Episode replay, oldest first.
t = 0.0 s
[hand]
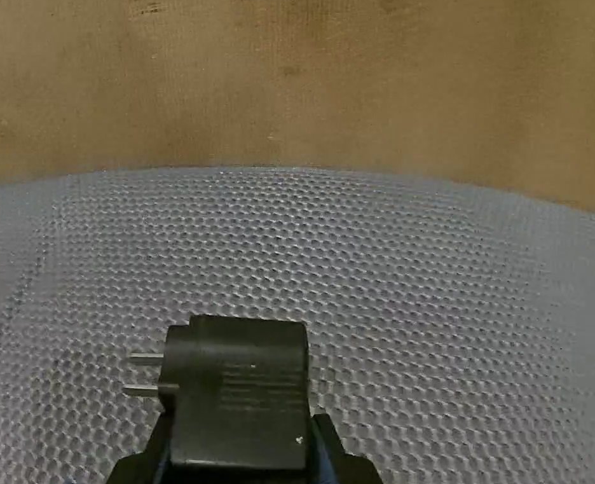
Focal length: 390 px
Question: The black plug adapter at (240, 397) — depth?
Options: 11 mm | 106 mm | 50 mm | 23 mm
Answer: 106 mm

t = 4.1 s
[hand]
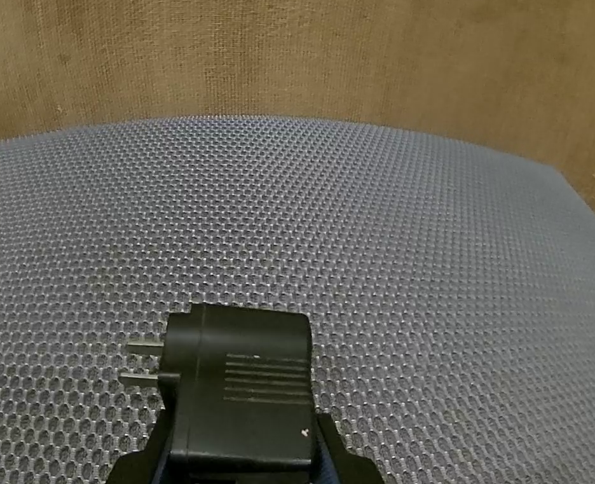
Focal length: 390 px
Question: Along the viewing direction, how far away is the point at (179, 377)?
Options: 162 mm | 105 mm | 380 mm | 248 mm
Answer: 105 mm

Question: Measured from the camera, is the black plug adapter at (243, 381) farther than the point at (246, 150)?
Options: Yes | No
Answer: No

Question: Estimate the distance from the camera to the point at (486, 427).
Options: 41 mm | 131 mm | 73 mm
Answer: 131 mm

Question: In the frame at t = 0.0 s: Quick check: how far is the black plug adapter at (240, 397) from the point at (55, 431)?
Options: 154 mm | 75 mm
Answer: 75 mm

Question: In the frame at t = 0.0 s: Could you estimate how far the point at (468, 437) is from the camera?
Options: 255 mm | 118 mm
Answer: 118 mm

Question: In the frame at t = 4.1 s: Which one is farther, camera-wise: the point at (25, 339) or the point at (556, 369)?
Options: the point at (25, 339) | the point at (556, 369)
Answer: the point at (556, 369)

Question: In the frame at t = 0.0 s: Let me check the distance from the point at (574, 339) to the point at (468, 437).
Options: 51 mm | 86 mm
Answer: 86 mm

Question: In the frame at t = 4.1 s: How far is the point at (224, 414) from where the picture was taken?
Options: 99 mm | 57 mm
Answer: 99 mm

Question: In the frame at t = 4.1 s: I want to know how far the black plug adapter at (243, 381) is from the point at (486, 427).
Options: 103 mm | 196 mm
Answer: 103 mm

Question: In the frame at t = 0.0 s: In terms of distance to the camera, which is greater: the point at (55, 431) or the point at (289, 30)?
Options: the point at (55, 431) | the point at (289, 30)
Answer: the point at (289, 30)

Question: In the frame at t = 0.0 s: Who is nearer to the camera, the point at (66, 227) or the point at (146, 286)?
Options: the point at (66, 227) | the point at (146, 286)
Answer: the point at (146, 286)

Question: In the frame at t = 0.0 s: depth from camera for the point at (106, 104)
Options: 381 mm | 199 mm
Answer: 199 mm

